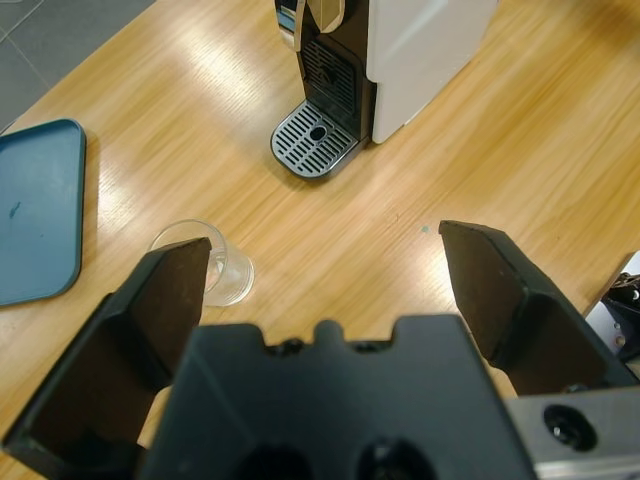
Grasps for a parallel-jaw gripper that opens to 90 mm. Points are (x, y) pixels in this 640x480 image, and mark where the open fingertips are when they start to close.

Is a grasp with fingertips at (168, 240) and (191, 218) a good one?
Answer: No

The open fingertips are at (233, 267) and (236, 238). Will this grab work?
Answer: No

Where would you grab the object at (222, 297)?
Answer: [[221, 259], [249, 246]]

